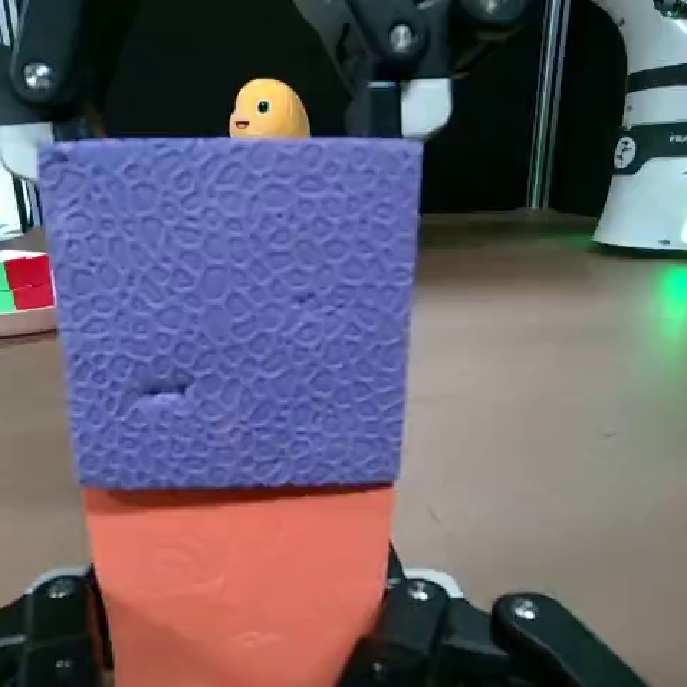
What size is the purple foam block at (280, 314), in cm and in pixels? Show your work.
True size ≈ 5.3 cm
Edges: (59, 314), (408, 314)
Size in pixels = 408 − 59 = 349 px
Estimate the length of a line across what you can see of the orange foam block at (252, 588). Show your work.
True size ≈ 5.2 cm
Edges: (103, 589), (383, 588)
Size in pixels = √((383 − 103)² + (589 − 588)²) = 280 px
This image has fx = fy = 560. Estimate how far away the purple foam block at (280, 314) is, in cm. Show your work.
Distance = focal length × true size / size in pixels = 560 × 5.3 / 349 = 8.5 cm
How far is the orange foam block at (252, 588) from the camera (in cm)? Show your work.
Distance = focal length × true size / size in pixels = 560 × 5.2 / 280 = 10.4 cm
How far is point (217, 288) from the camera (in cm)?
8.3
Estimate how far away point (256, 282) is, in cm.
8.2
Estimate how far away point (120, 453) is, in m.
0.090
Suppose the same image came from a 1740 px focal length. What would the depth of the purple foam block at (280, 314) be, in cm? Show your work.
Distance = focal length × true size / size in pixels = 1740 × 5.3 / 349 = 26.4 cm
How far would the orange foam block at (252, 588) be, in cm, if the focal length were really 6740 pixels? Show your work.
Distance = focal length × true size / size in pixels = 6740 × 5.2 / 280 = 125.2 cm
